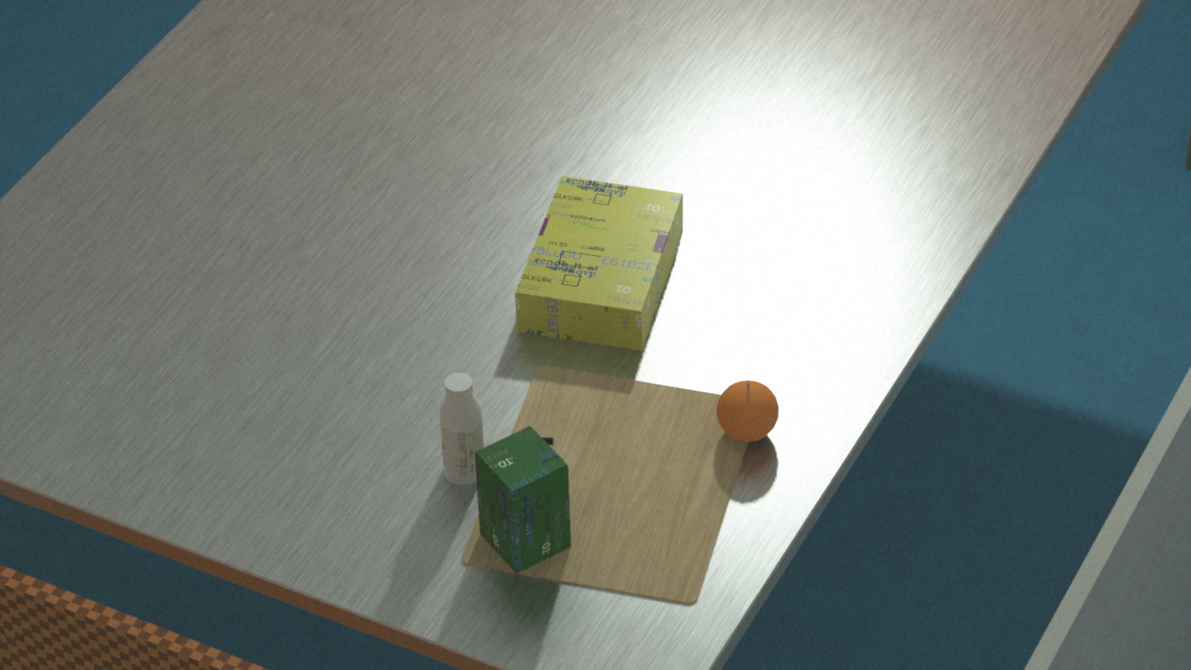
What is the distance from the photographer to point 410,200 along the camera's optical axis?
3818mm

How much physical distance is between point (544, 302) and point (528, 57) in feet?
1.760

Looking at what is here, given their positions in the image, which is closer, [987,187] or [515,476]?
[515,476]

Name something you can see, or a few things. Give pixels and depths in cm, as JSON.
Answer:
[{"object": "box", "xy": [600, 263], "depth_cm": 363.1}]

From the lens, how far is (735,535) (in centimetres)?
338.8

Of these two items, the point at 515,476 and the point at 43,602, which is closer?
the point at 43,602

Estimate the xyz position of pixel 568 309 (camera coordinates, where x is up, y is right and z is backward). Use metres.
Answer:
(0.029, -0.031, -3.593)

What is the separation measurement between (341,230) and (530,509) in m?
0.618

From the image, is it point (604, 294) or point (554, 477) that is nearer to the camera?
point (554, 477)

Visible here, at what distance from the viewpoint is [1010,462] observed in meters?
4.500

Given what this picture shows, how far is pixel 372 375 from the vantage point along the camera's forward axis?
3588 millimetres

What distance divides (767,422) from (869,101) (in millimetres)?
641

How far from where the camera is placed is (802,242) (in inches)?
147.44

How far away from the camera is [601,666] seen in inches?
128.05

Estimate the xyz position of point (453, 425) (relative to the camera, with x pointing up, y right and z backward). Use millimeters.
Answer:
(-98, -153, -3394)

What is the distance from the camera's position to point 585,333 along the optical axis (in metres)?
3.612

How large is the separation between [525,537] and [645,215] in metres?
0.531

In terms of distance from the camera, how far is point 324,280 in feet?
12.177
